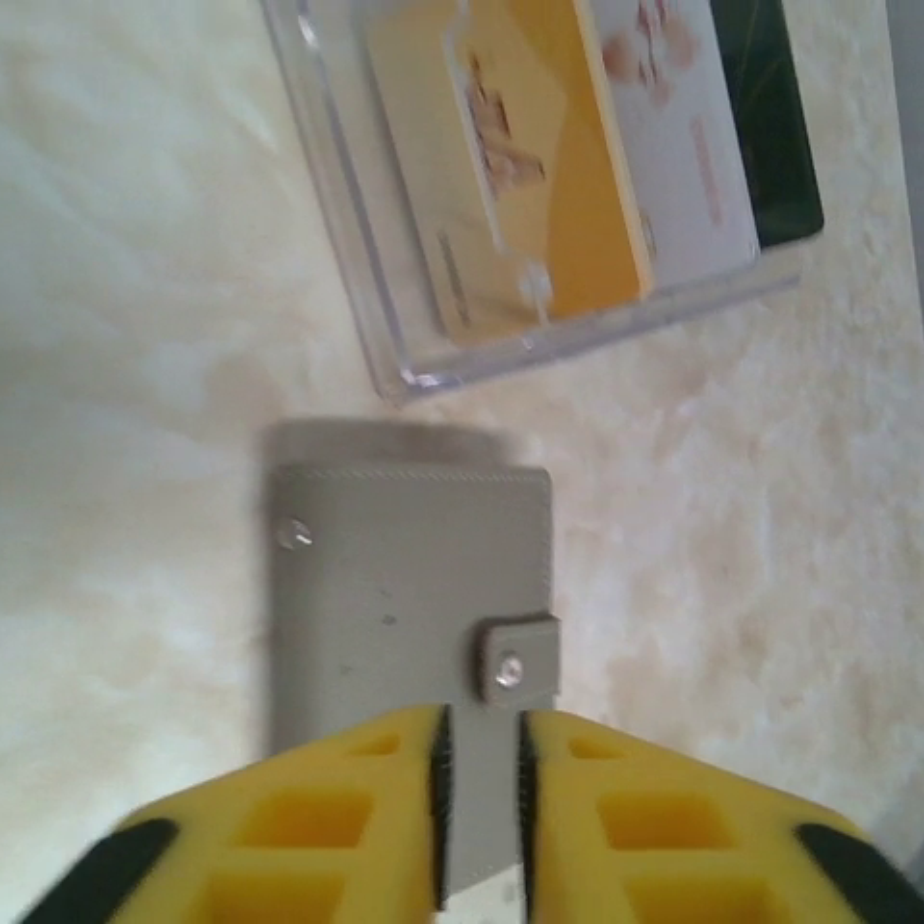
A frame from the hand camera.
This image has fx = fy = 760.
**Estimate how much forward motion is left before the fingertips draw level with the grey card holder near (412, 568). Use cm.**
~8.4 cm

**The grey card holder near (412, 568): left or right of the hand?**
Left

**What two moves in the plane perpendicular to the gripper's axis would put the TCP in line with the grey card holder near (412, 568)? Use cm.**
1.8 cm left, 3.0 cm down

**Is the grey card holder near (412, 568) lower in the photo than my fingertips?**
No

